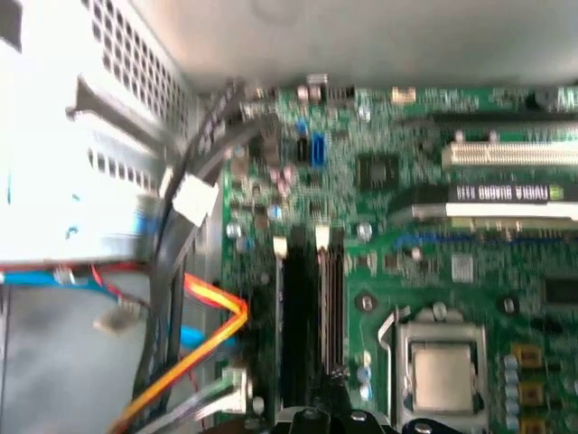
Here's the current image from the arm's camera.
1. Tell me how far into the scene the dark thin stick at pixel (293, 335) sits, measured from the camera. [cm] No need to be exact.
about 18 cm
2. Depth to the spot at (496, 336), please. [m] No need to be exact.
about 0.19 m
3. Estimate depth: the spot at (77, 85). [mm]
about 103 mm
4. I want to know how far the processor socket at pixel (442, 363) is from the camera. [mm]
about 183 mm
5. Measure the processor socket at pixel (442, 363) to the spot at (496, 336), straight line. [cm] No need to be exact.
about 3 cm
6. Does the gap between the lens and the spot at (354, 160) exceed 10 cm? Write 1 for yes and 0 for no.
1
